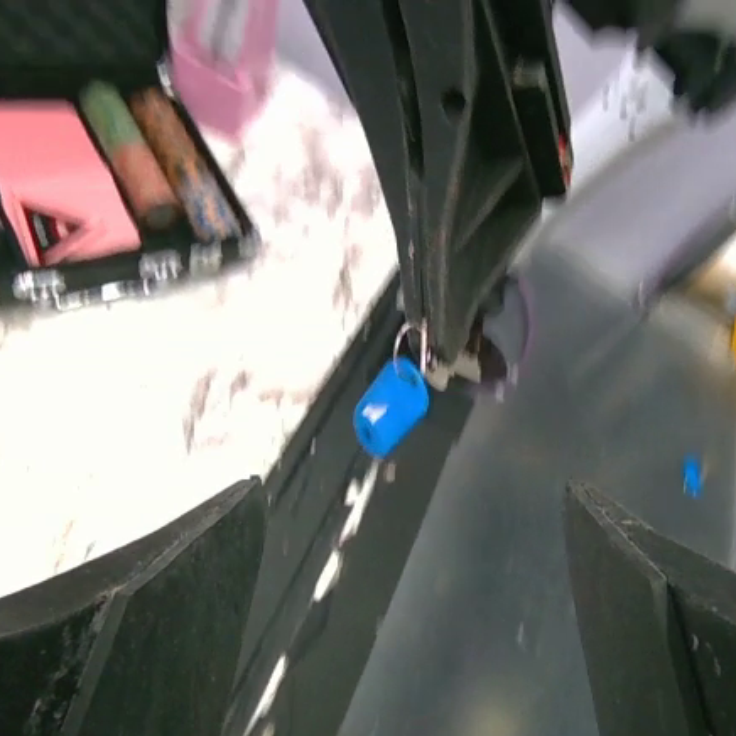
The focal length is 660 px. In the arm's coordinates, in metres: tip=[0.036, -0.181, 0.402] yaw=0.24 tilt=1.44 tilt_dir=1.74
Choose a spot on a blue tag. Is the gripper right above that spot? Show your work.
Blue tag: pixel (394, 404)
Spot straight below the gripper: (166, 709)
Gap right in the image: about 0.015 m
Gap up in the image: about 0.058 m
Image right, in the arm's axes = (cos(yaw), sin(yaw)) = (cos(0.24), sin(0.24)) = (0.971, 0.238)
Image up, in the arm's axes = (-sin(yaw), cos(yaw)) = (-0.238, 0.971)
Move = gap right * image right + gap up * image up = 0.015 * (0.971, 0.238) + 0.058 * (-0.238, 0.971) = (0.001, 0.060) m
Goal = tip + move = (0.036, -0.181) + (0.001, 0.060) = (0.037, -0.121) m
Distance to move = sqrt(0.001^2 + 0.060^2) = 0.060 m
Lined up (within 0.02 m)? 0.060 >= 0.02, so no
